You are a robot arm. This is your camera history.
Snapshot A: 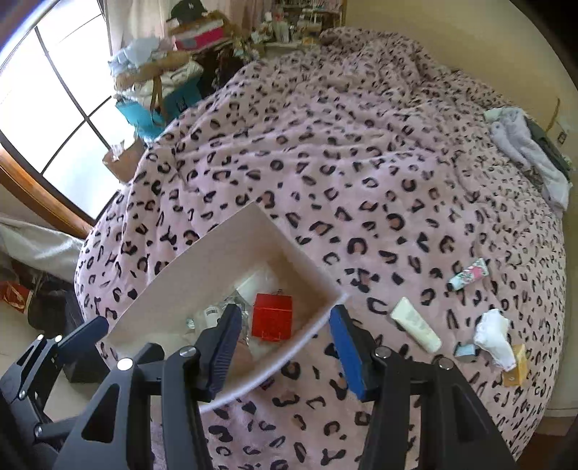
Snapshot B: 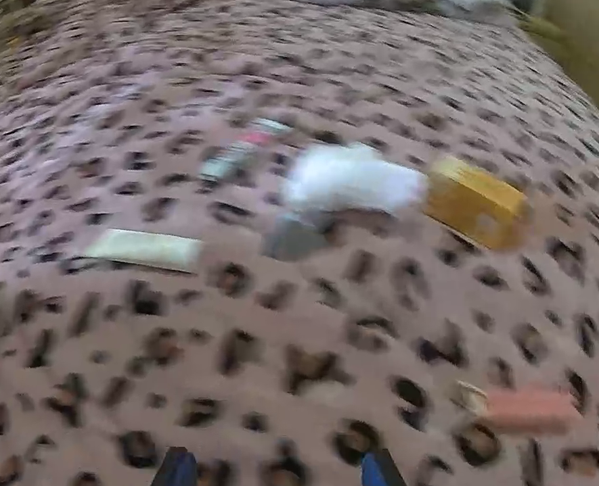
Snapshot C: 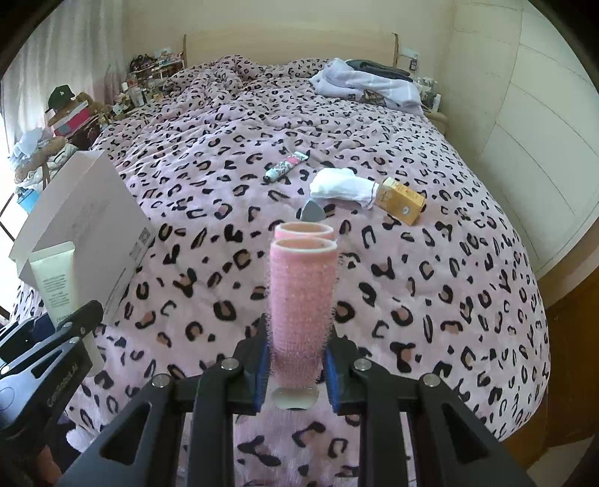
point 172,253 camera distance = 0.346 metres.
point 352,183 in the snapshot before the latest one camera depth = 0.347 metres.
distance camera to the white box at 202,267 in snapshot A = 0.199 metres.
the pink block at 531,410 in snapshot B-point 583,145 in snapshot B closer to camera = The pink block at 531,410 in snapshot B.
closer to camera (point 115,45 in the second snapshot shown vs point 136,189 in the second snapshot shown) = Point 136,189 in the second snapshot shown.
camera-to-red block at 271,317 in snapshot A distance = 0.272 metres.
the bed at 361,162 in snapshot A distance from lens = 0.431 metres.
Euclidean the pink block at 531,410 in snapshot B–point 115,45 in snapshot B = 0.966 metres.
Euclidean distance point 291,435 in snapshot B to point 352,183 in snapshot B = 0.205 metres.
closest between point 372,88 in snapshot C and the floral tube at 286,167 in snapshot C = The floral tube at 286,167 in snapshot C.
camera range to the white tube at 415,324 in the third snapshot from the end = 0.285 metres.
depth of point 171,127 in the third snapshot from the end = 0.519 metres.
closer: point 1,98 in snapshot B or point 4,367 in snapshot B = Point 4,367 in snapshot B.
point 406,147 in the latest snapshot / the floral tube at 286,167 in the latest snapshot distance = 0.394 metres.
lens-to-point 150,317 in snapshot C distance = 0.293 metres.
